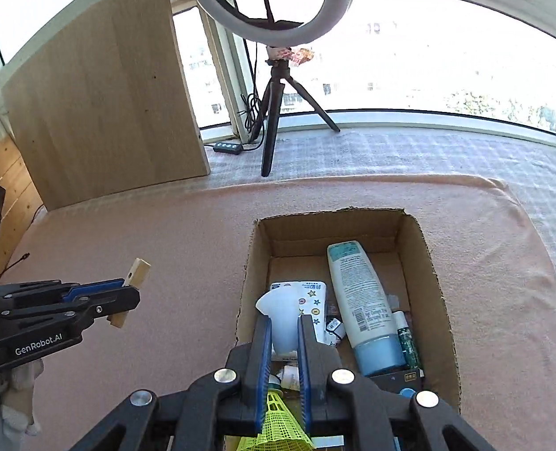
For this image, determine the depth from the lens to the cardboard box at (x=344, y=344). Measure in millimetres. Depth: 238 mm.
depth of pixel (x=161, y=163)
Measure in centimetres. Depth: 48.7 cm.
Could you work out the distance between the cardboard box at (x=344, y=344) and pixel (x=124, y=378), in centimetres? It comes to 25.5 cm.
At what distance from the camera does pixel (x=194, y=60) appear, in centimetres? Close to 48.2 cm.
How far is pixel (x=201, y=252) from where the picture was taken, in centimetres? It's roughly 36.1 cm from the lens.
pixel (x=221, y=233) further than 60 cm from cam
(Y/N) N
